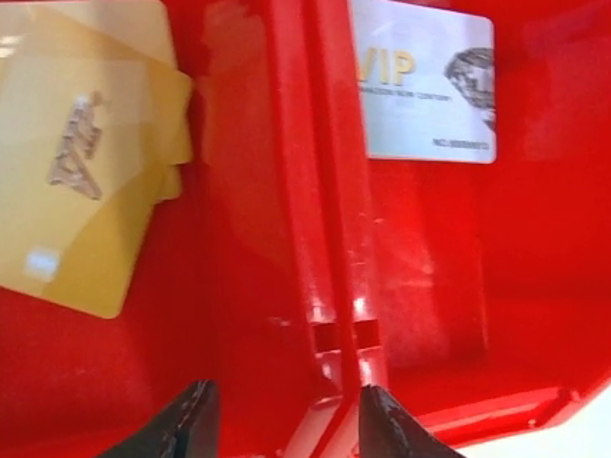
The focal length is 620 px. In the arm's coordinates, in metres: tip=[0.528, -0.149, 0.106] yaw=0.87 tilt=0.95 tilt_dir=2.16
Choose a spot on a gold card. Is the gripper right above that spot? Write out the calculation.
Gold card: at (69, 170)
Going straight down, the gripper lands at: (230, 387)
Error right in the image ≈ -0.048 m
Error up in the image ≈ 0.067 m
Image right, in the arm's axes = (cos(yaw), sin(yaw)) = (cos(0.87), sin(0.87)) = (0.645, 0.764)
Image up, in the arm's axes = (-sin(yaw), cos(yaw)) = (-0.764, 0.645)
Move = error right × image right + error up × image up = -0.048 × (0.645, 0.764) + 0.067 × (-0.764, 0.645) = (-0.082, 0.007) m
Goal = tip + move = (0.528, -0.149) + (-0.082, 0.007) = (0.446, -0.142) m
Distance to move = √((-0.082)² + 0.007²) = 0.082 m
Lined up (within 0.02 m)? 0.082 ≥ 0.02, so no
